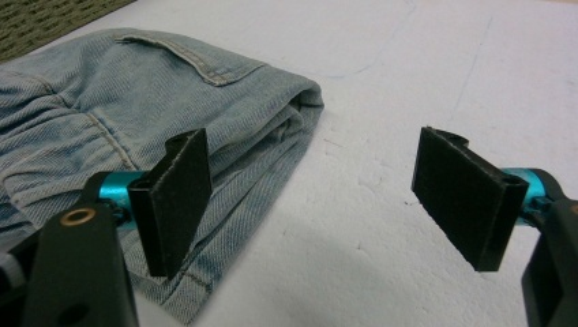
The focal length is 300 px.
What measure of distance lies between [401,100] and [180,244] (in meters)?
0.18

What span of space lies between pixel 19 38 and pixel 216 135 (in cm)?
36.4

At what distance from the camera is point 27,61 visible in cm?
18.0

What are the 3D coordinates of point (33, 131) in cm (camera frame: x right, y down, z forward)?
(-11.7, -1.4, 13.4)

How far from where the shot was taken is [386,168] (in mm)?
173

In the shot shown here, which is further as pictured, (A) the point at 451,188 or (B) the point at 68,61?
(B) the point at 68,61

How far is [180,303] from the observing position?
0.13 metres

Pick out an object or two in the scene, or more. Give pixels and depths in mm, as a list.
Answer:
- jeans (87, 130): 139 mm

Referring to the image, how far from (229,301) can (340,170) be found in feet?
0.30

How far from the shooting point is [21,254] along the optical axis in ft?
0.20

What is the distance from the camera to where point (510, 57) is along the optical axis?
0.761 feet

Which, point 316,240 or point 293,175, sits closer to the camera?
point 316,240

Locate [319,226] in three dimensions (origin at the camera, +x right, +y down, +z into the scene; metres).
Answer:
(0.016, 0.033, 0.153)

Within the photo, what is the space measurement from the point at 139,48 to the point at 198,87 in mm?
62

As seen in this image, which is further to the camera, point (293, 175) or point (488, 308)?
point (293, 175)

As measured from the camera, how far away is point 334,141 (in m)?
0.19

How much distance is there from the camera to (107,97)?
0.542 feet

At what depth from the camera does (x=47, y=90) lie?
155 mm
